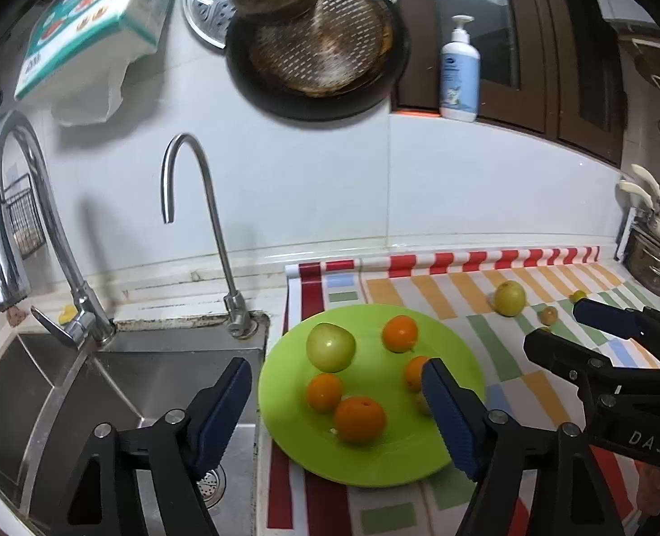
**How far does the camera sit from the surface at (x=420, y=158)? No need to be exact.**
36 cm

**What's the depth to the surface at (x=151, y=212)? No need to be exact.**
36 cm

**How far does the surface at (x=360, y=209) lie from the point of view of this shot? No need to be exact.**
40 cm

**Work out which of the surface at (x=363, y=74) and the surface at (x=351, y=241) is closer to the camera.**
the surface at (x=363, y=74)

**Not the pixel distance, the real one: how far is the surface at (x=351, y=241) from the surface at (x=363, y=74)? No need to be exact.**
24 cm

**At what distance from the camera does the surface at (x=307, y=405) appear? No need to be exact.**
23 cm

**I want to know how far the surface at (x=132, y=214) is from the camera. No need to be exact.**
36 cm

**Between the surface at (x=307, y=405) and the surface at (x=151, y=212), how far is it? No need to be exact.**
36 cm

